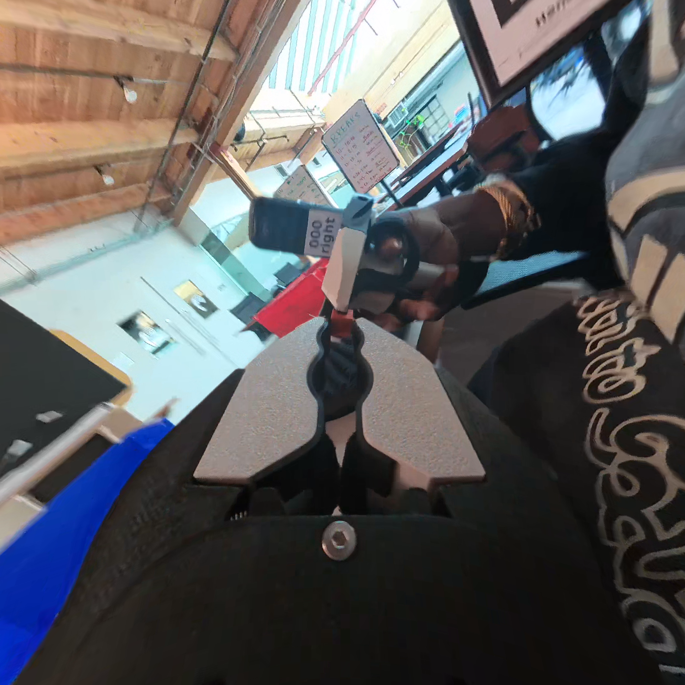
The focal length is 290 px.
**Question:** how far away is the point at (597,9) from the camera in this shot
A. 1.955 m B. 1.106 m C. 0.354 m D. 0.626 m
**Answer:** C

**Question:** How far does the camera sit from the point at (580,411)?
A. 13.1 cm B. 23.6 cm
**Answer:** A

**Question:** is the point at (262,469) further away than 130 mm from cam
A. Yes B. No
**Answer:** B

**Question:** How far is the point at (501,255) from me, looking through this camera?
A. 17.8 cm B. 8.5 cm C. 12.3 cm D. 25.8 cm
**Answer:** D

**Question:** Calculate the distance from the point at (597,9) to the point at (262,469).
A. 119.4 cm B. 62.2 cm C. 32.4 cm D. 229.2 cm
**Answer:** B

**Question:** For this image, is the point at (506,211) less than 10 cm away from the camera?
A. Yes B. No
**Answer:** B

